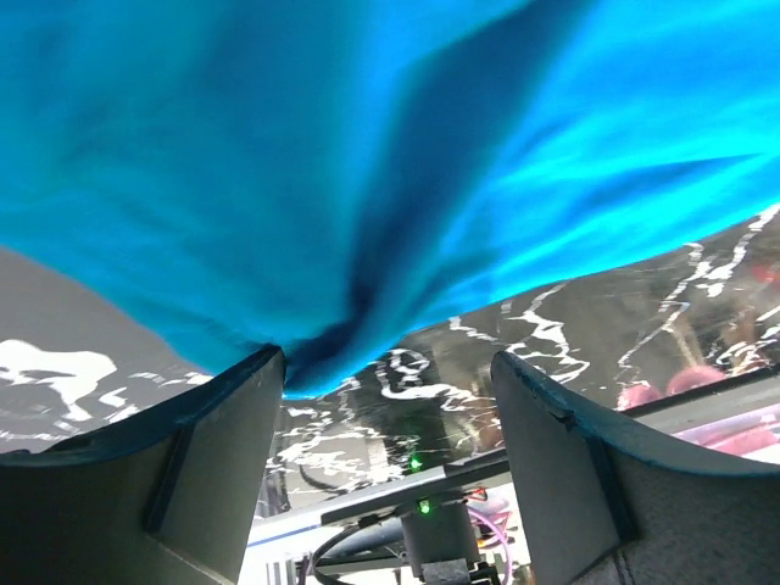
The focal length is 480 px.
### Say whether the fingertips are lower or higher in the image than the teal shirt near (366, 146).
lower

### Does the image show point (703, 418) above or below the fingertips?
below

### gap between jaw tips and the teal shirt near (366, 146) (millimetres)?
74 millimetres

